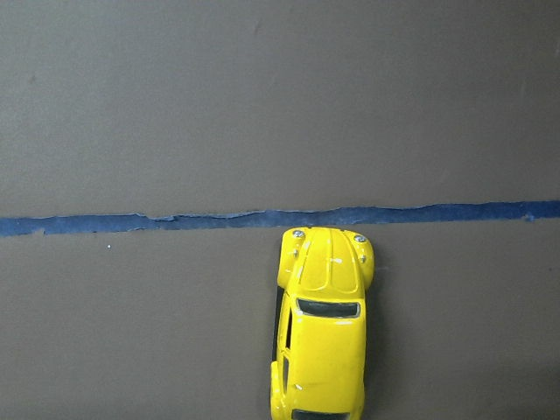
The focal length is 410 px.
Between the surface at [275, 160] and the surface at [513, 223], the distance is 0.137 metres.
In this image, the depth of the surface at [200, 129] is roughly 0.220 metres.
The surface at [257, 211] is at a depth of 0.220 metres.
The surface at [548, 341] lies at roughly 0.225 metres from the camera.
